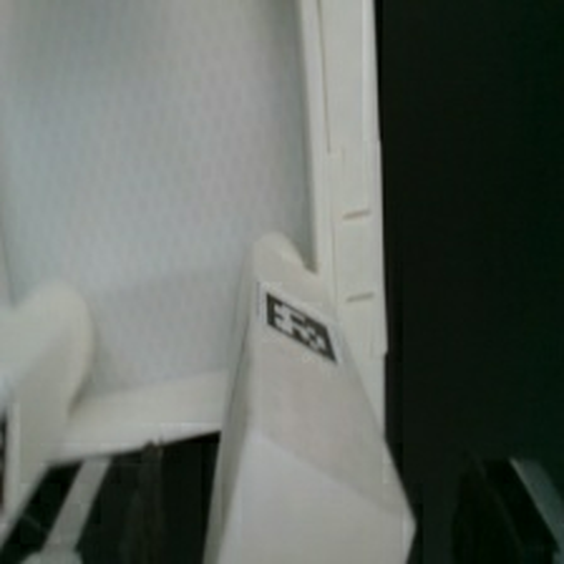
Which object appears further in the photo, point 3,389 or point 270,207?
point 270,207

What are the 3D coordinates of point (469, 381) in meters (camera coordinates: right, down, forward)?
(0.097, 0.031, 0.210)

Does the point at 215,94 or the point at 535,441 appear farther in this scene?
the point at 535,441

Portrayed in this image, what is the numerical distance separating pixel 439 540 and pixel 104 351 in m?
0.186

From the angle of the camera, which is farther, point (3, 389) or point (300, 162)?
point (300, 162)

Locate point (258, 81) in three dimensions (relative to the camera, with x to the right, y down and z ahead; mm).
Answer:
(-13, -50, 182)

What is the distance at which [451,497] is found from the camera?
219 millimetres

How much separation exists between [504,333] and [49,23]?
0.766 ft

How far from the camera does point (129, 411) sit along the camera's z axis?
0.183 metres

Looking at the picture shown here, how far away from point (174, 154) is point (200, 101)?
0.018 meters

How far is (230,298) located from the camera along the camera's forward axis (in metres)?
0.195

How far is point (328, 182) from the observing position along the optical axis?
16.3 centimetres

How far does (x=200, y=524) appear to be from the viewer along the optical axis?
21.2cm

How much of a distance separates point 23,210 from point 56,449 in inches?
2.57

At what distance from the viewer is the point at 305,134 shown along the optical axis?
0.172 meters

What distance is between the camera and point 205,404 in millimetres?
180

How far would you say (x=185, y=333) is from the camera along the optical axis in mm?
196

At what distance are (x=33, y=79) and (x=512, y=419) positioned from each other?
0.254 metres

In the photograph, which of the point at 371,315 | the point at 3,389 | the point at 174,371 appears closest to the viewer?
the point at 3,389

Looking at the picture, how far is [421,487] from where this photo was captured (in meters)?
0.217

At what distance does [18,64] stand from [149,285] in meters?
0.078

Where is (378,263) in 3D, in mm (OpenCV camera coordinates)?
(39, -3, 168)

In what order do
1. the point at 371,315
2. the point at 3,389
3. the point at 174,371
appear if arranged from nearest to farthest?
the point at 3,389
the point at 371,315
the point at 174,371
